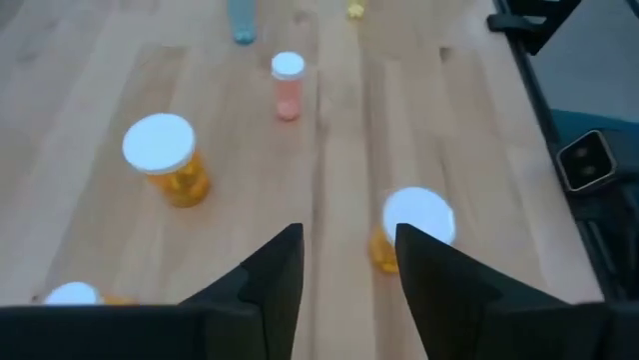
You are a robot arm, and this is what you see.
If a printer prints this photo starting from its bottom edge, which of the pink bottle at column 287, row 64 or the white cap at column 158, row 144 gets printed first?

The white cap.

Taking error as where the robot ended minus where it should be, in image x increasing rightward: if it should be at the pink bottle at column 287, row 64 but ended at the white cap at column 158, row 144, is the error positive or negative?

Negative.

